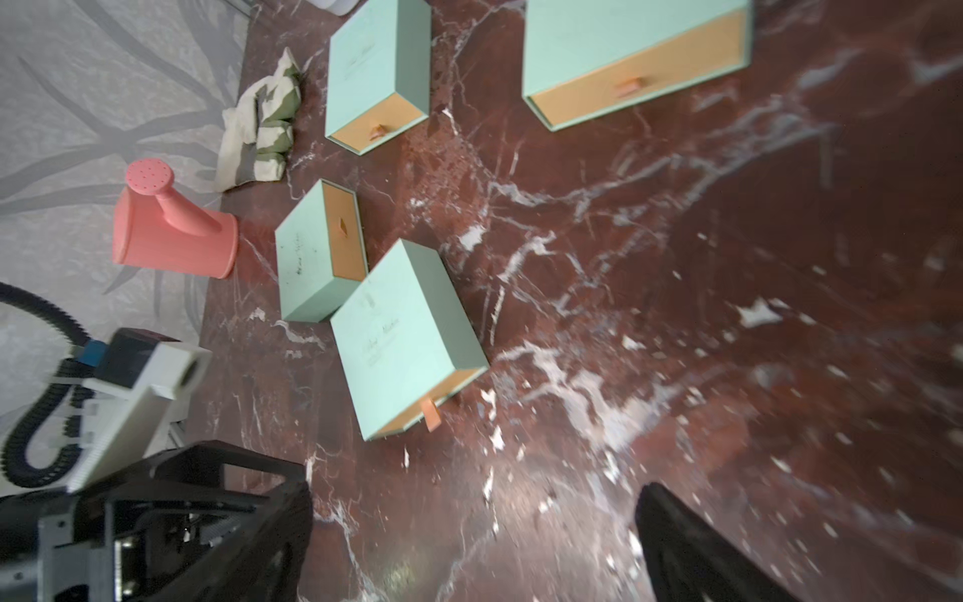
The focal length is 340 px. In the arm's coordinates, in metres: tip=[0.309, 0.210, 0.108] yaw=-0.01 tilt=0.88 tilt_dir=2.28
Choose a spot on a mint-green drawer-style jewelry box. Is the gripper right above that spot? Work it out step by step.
Mint-green drawer-style jewelry box: pixel (610, 53)
Where the gripper would land: (595, 436)
Gap right in the picture ~ 0.028 m
Gap up in the picture ~ 0.161 m
Picture right, in the arm's axes = (cos(yaw), sin(yaw)) = (cos(-0.01), sin(-0.01)) = (1.000, -0.010)
Picture up, in the arm's axes = (-sin(yaw), cos(yaw)) = (0.010, 1.000)
Move = gap right * picture right + gap up * picture up = 0.028 * (1.000, -0.010) + 0.161 * (0.010, 1.000) = (0.030, 0.161) m
Target = tip + move = (0.309, 0.210) + (0.030, 0.161) = (0.339, 0.371) m
Length of the move = sqrt(0.030**2 + 0.161**2) = 0.164 m
Lined up (within 0.02 m)? 0.164 >= 0.02, so no
